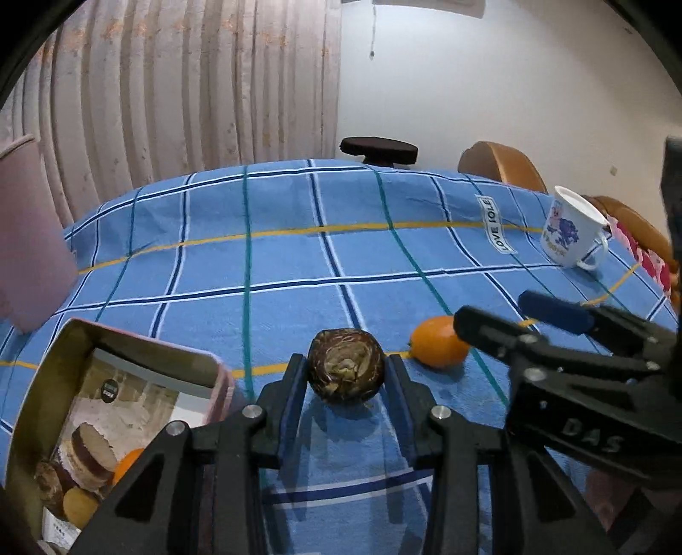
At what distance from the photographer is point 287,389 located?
0.090 m

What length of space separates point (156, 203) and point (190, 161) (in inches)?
37.57

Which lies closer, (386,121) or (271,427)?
(271,427)

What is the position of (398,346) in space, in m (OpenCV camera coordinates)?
(0.037, 0.035, 0.173)

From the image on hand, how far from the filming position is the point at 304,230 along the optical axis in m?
0.268

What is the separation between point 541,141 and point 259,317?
2.688m

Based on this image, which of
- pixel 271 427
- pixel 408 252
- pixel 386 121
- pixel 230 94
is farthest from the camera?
pixel 386 121

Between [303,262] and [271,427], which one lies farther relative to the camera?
[303,262]

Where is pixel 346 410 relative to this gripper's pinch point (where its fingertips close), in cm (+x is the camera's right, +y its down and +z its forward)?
(0.2, 3.0, 0.7)

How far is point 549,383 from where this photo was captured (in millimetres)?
55

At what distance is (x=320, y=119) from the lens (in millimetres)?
1830

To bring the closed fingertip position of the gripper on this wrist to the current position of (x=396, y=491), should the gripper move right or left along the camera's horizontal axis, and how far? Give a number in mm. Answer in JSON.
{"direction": "right", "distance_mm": 27}

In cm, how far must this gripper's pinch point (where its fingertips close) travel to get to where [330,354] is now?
1.7

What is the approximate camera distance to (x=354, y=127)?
83.19 inches

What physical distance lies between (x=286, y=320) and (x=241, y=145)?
1.330 m

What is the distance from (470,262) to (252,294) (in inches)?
8.63

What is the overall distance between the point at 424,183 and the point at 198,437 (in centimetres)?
32.4

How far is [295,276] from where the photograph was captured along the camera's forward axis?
0.220 meters

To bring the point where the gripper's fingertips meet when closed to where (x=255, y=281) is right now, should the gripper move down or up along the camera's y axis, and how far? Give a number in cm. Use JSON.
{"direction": "up", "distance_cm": 4.5}

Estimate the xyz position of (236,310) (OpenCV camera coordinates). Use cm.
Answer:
(-8.1, 1.2, 18.8)

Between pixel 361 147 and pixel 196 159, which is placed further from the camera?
pixel 361 147

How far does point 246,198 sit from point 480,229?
288mm

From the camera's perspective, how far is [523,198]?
332 millimetres

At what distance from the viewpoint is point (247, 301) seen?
0.196 m

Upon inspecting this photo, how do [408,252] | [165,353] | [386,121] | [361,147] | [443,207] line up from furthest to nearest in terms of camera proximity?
1. [386,121]
2. [361,147]
3. [443,207]
4. [408,252]
5. [165,353]

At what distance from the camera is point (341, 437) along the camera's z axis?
0.125 m

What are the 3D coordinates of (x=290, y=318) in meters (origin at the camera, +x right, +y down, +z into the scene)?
(-0.038, 0.017, 0.186)
